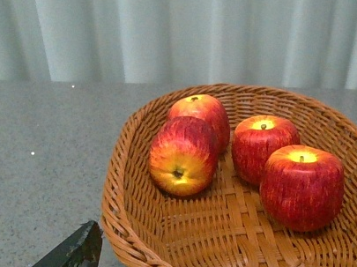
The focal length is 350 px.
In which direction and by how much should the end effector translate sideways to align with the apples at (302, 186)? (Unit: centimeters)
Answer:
right: 6.1 cm
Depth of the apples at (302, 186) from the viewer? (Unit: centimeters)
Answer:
about 27.1 cm
